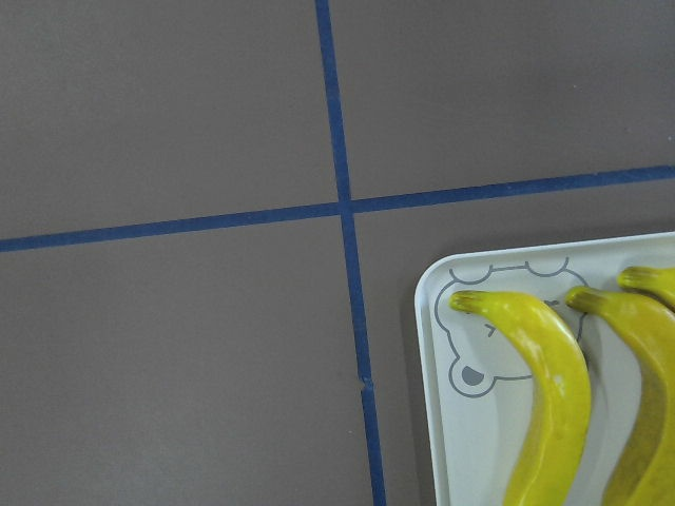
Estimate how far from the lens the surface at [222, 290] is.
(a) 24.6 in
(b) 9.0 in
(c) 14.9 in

(c)

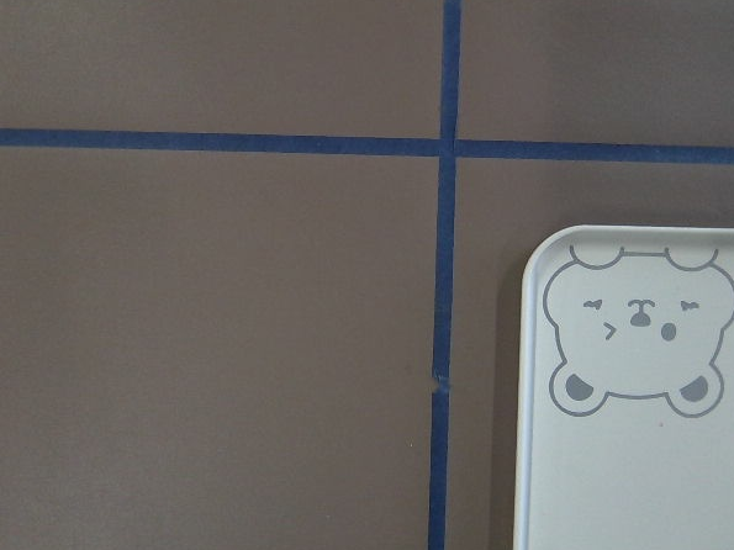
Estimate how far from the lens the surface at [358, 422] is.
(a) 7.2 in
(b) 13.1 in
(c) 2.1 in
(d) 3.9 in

(b)

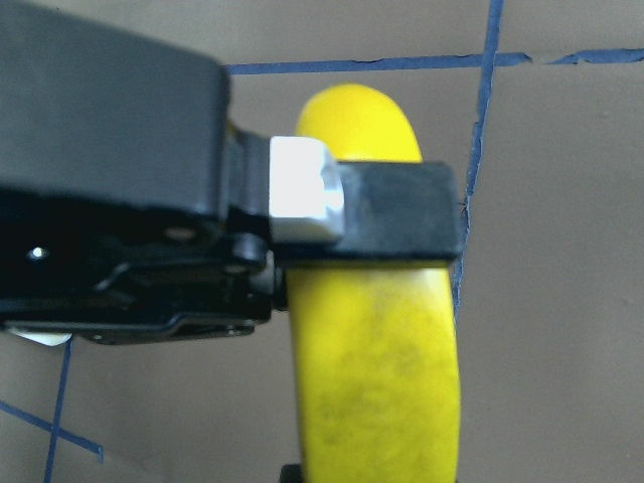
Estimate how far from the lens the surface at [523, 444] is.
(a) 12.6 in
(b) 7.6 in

(a)

